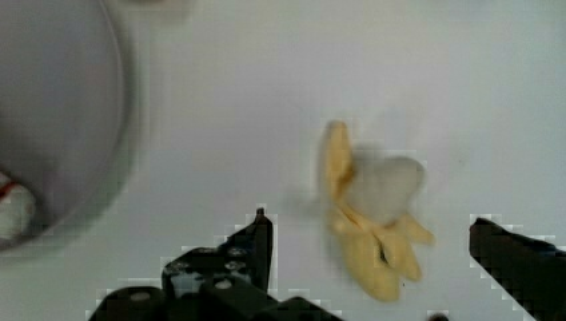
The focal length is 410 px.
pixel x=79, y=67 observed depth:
30.2 centimeters
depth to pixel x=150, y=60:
31.8 centimeters
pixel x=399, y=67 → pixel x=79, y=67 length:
23.4 centimeters
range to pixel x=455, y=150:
28.9 centimeters
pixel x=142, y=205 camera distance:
31.1 centimeters
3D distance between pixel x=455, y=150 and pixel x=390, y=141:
4.5 centimeters
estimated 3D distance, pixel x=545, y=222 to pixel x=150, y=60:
30.5 centimeters
